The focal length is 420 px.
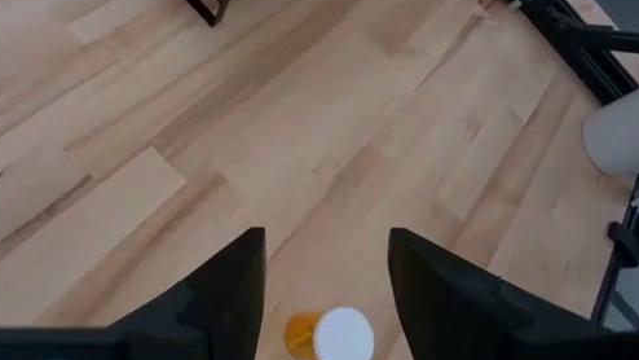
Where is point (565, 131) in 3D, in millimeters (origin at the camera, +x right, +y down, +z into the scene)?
(336, -67, 591)

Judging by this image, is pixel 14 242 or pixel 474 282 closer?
pixel 474 282

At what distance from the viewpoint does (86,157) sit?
0.307 meters

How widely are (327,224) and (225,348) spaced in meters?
0.323

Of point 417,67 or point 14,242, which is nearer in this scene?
point 14,242

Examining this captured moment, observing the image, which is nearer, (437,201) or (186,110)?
(186,110)

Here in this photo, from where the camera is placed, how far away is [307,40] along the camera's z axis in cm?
43.3

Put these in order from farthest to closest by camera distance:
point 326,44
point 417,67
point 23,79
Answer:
1. point 417,67
2. point 326,44
3. point 23,79

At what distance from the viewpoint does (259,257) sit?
0.298 feet

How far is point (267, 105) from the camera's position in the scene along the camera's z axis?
391mm

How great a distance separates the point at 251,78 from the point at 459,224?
266mm

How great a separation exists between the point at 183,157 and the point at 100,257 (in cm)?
9.9

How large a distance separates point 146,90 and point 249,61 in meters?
0.101

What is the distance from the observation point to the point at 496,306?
0.223 ft

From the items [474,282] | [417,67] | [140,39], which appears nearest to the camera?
[474,282]

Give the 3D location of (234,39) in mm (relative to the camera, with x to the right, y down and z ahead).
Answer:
(-81, -134, 394)

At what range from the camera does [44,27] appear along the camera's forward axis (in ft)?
1.040

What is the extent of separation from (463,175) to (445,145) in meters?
0.039

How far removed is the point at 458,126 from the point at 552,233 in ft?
0.578

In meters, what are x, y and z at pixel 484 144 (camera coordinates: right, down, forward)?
(0.195, -0.043, 0.511)

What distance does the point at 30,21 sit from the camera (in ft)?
1.030

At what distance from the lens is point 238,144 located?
1.204ft

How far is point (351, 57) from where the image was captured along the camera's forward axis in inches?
17.88
